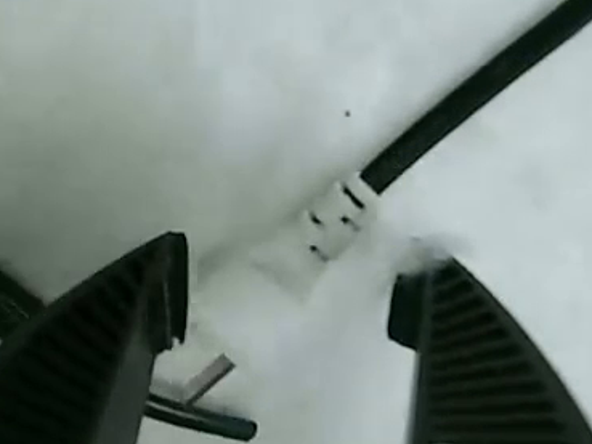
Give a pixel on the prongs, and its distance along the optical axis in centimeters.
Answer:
[206, 382], 15.5 centimeters

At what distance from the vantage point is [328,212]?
13.6cm

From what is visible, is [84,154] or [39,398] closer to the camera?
[39,398]

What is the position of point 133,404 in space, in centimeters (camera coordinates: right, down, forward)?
(-2.4, 2.7, 11.0)

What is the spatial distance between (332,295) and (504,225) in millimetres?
34

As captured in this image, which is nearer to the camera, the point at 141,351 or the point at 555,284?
the point at 141,351

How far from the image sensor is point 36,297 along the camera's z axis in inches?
5.66

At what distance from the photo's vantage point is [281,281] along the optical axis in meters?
0.14

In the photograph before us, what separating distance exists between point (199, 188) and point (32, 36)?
40 mm

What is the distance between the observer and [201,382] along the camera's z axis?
0.15 meters

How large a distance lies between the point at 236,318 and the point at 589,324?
6.7cm

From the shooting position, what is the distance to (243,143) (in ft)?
0.42

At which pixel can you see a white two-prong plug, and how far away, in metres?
[273, 294], 0.144 metres

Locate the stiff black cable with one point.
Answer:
(544, 32)

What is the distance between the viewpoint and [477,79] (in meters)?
0.12

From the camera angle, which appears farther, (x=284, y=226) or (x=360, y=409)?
(x=360, y=409)

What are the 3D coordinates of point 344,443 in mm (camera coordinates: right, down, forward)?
(10, 47, 163)

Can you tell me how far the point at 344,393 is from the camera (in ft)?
0.51

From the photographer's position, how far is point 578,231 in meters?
0.14

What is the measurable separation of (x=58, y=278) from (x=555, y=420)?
9.2cm
